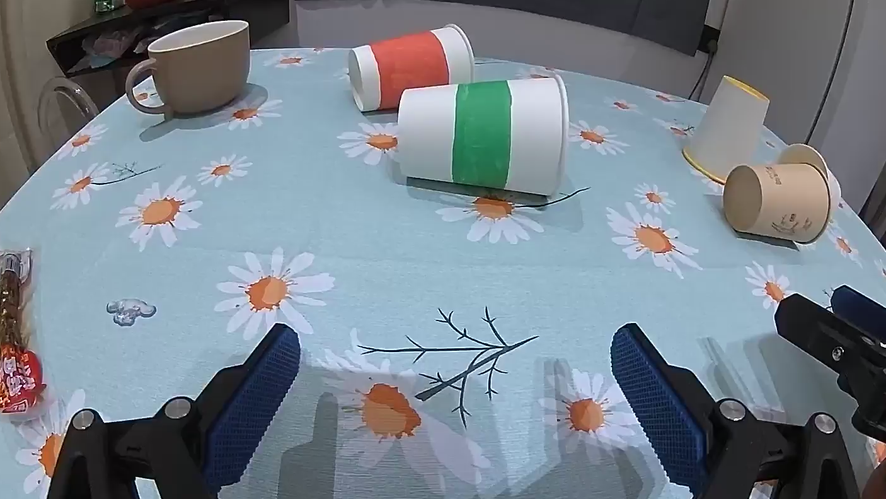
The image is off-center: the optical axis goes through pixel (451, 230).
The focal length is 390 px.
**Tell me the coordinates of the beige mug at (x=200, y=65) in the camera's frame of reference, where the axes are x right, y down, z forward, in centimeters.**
(-20.6, -12.5, 25.1)

